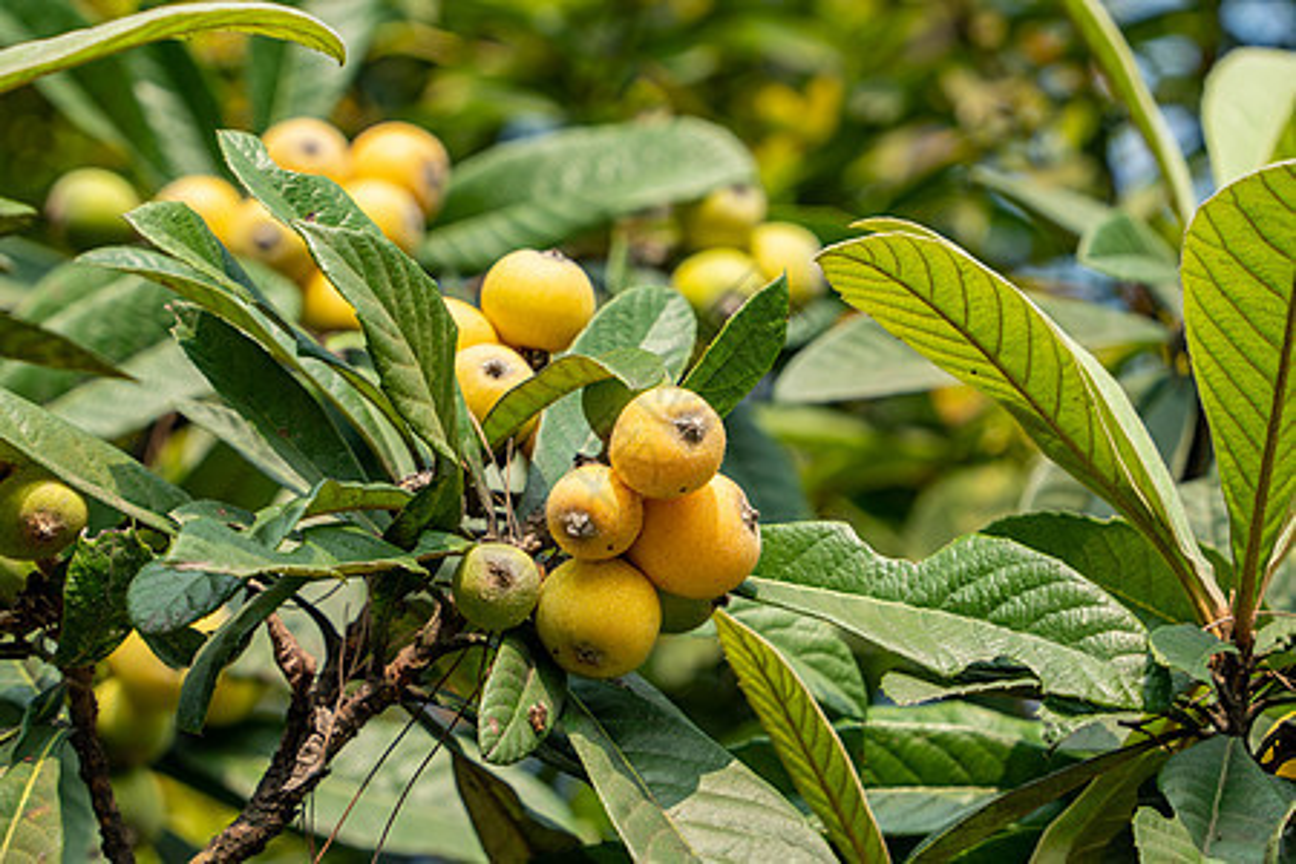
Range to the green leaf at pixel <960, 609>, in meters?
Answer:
roughly 0.586 m
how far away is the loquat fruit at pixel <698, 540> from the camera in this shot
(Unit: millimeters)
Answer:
roughly 564 mm
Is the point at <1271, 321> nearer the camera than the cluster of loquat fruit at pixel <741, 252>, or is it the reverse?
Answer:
the point at <1271, 321>
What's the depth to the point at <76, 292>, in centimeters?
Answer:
roughly 80.5 cm
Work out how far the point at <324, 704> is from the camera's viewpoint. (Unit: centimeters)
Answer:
roughly 58.8 cm
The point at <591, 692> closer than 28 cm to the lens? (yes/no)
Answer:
no
